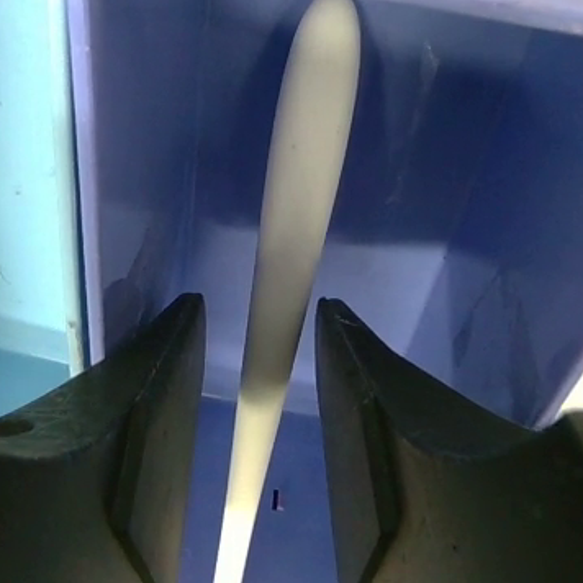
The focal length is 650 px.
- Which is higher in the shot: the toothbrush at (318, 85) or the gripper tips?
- In the shot, the toothbrush at (318, 85) appears higher than the gripper tips.
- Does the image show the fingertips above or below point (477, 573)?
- In the image, the fingertips are above point (477, 573).
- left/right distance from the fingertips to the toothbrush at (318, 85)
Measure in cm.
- 1.2 cm right, more or less.
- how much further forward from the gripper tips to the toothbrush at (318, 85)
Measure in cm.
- About 2.0 cm, forward only.
